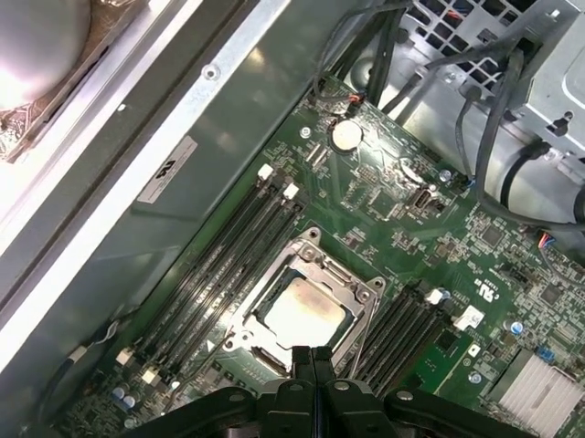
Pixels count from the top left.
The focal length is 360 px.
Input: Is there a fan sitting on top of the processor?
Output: No, its metal top is bare.
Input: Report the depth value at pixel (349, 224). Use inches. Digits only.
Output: 9.8
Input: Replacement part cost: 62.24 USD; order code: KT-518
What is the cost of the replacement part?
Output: 62.24 USD
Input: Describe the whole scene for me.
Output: A green computer motherboard sits inside an open metal case, with a shiny processor in its socket and dark memory slots on both sides. Black cables run across the upper right, and a white heatsink is at the lower right. The black tip of a gripper reaches in from the bottom edge.
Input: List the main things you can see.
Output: Green motherboard, processor in socket, memory slots, coin battery, cables, white heatsink, metal case, black gripper
